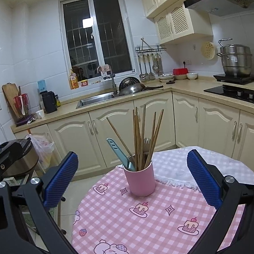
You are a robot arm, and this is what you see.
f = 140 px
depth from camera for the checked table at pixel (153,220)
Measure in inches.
12

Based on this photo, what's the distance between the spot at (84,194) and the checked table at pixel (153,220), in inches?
46

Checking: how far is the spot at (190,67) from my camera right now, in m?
1.65

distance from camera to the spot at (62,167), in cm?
9

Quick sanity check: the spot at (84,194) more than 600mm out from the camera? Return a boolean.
True

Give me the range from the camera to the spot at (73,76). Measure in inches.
62

